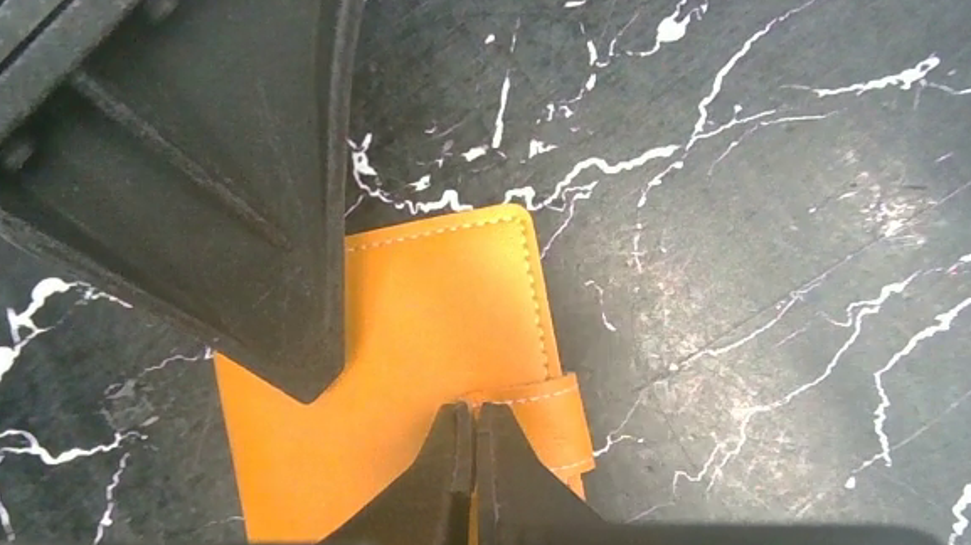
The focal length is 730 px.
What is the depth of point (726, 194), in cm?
17.0
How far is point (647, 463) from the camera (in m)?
0.171
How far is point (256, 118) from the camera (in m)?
0.119
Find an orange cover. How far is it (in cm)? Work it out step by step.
Location: (448, 317)
Endpoints: (224, 408), (555, 347)
Span in the image = √((555 - 224)² + (408 - 347)²) = 337 px
Real span ≈ 7.6 cm
Distance = focal length · real span / span in the image = 730 · 7.6 / 337 = 16.5 cm
